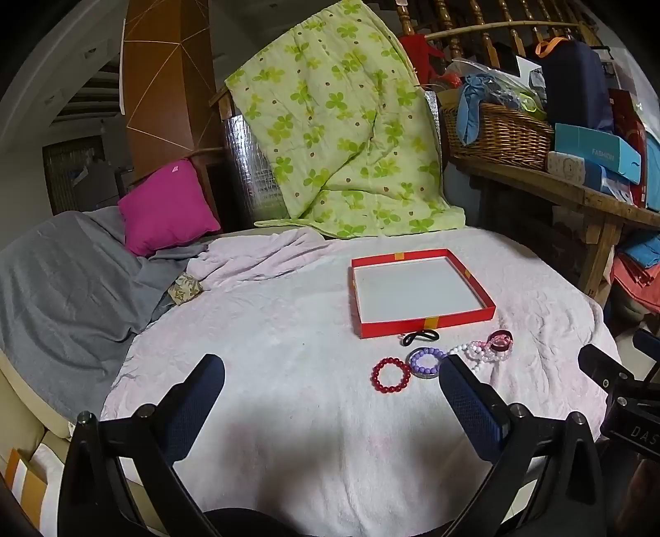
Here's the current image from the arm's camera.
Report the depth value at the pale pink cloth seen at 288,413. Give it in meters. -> 0.331 m
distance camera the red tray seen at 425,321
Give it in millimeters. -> 415 mm
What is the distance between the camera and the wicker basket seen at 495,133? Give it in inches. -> 24.0 in
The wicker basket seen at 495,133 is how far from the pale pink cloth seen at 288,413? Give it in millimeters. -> 973 mm
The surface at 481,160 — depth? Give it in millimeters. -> 705 mm
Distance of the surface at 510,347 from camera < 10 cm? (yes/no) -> no
